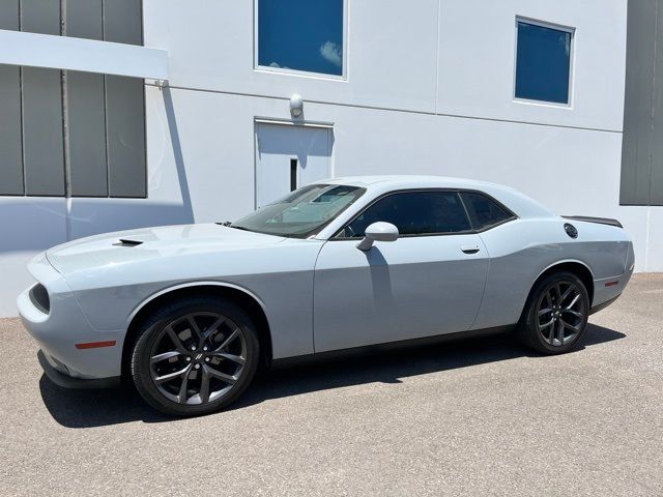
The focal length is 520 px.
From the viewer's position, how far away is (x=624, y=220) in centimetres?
1051

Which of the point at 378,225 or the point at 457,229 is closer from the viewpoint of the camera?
the point at 378,225

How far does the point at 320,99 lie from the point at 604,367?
16.3 ft

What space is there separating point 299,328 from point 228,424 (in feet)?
2.48

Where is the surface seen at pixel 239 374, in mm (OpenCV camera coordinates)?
(-598, 821, 3420)

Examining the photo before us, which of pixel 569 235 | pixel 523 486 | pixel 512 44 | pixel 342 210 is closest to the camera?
pixel 523 486

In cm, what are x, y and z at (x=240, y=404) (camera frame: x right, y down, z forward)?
(-62, 106, 356)

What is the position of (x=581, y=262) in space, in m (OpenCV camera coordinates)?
(2.27, 0.13, 4.77)

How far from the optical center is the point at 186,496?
249cm

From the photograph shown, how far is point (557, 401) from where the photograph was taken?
12.1ft

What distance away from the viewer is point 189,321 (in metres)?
3.26

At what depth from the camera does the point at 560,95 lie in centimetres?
973

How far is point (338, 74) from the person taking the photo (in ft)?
25.2

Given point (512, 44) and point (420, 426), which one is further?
point (512, 44)

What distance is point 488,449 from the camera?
9.74ft

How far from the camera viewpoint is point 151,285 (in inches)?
123

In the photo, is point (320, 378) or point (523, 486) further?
point (320, 378)

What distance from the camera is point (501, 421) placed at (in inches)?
131

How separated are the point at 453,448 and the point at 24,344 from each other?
4.08m

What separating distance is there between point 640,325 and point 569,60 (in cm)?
583

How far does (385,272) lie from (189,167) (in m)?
3.87

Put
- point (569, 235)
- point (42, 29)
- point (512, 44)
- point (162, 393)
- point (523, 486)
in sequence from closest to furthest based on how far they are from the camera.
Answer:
point (523, 486), point (162, 393), point (569, 235), point (42, 29), point (512, 44)

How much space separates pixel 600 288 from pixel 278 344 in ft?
10.5
